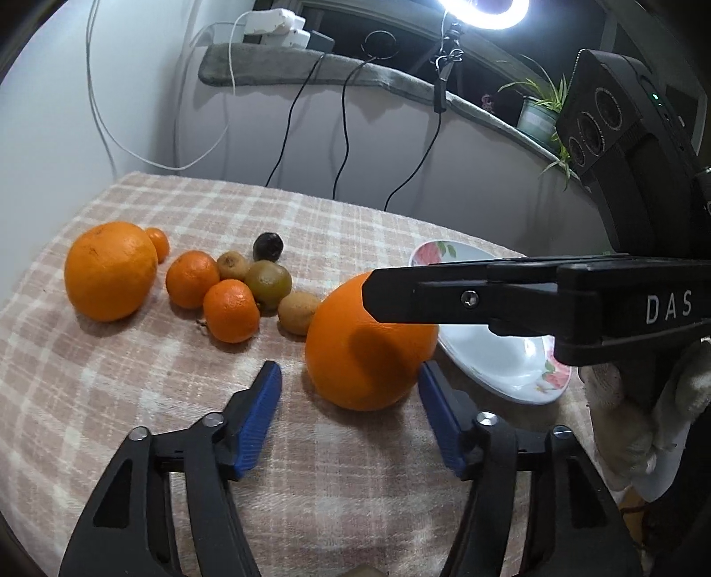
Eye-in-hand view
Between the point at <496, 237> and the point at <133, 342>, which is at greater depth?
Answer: The point at <496, 237>.
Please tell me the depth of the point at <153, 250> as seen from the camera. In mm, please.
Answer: 147mm.
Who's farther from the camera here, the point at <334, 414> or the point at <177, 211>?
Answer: The point at <177, 211>.
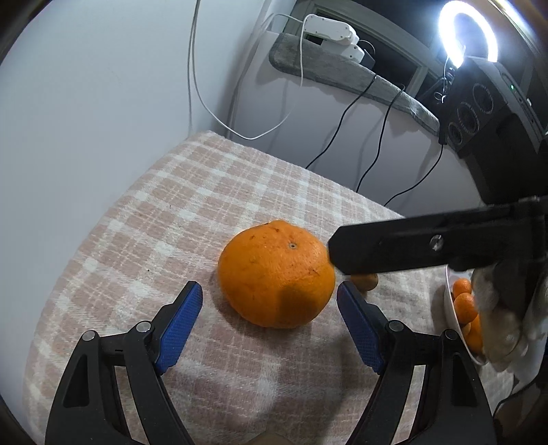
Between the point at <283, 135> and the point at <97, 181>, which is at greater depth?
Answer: The point at <283, 135>.
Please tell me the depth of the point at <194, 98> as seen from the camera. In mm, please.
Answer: 232mm.
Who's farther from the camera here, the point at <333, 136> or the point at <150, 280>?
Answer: The point at <333, 136>.
